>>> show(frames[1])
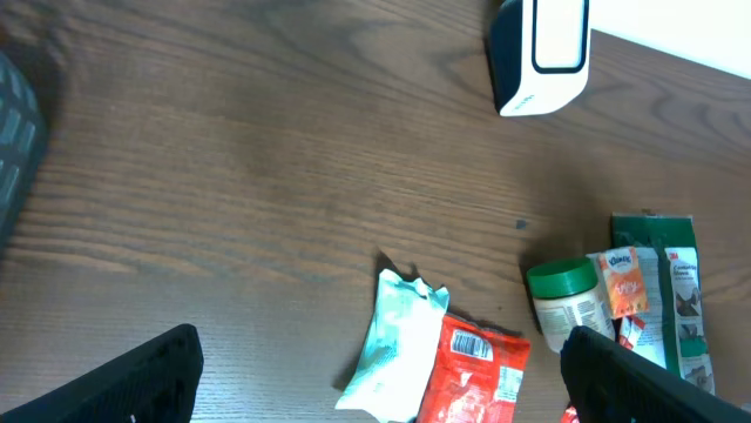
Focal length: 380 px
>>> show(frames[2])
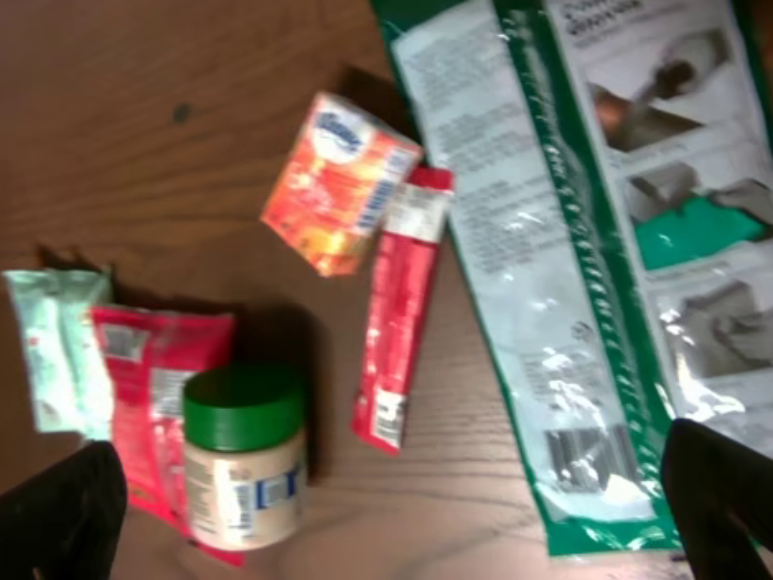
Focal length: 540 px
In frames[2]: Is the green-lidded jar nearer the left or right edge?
Left
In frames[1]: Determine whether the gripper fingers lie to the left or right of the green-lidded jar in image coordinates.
Left
